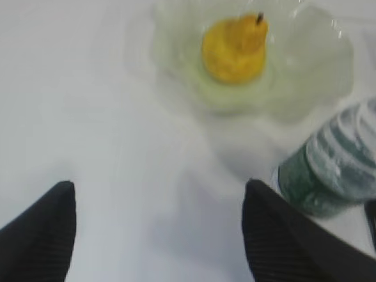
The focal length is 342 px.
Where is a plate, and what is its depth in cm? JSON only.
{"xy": [320, 50], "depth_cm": 38.7}
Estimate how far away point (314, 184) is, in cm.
25.1
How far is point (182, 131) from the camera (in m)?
0.347
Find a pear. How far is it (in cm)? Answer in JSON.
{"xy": [235, 49], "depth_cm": 34.4}
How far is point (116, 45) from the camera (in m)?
0.408
